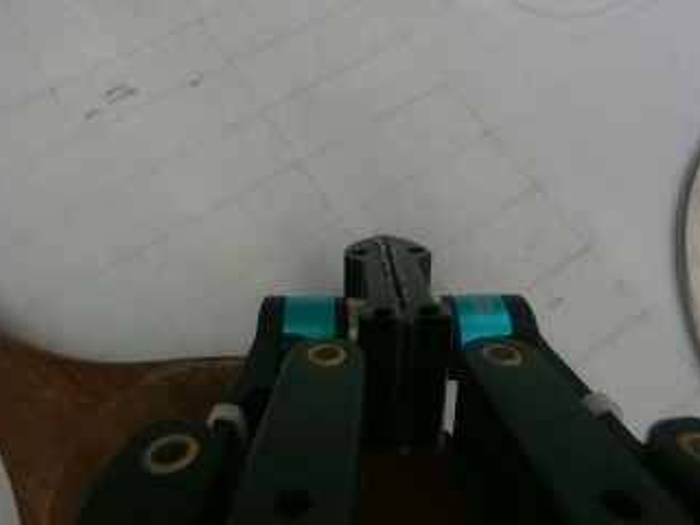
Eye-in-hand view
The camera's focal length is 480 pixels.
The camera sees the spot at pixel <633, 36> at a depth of 0.143 meters.
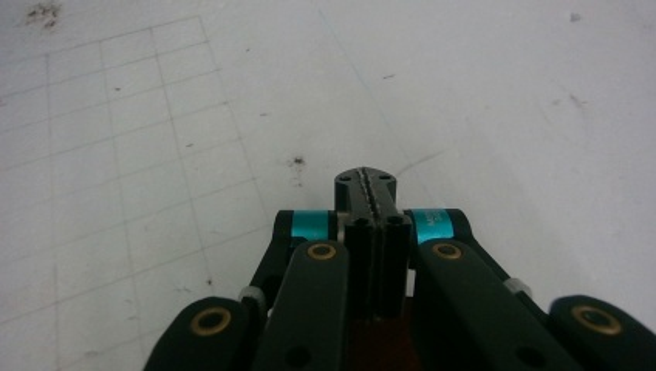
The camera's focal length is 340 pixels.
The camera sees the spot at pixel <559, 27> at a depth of 0.162 meters.
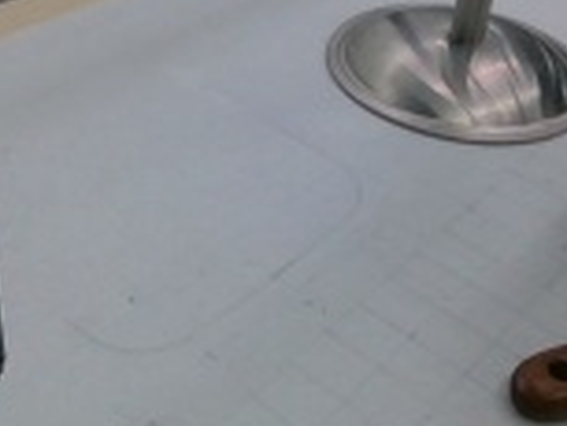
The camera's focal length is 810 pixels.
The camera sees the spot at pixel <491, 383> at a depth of 0.281 meters.
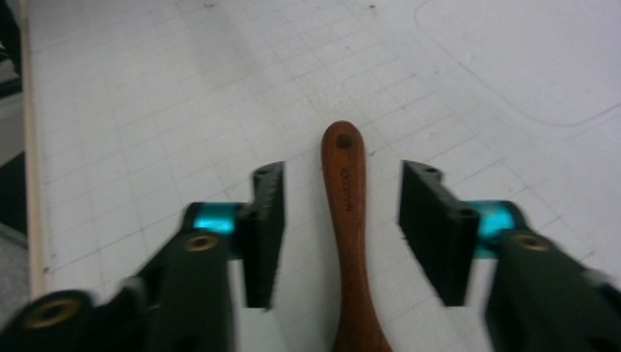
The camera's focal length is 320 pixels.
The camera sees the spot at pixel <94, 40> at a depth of 0.258 meters.
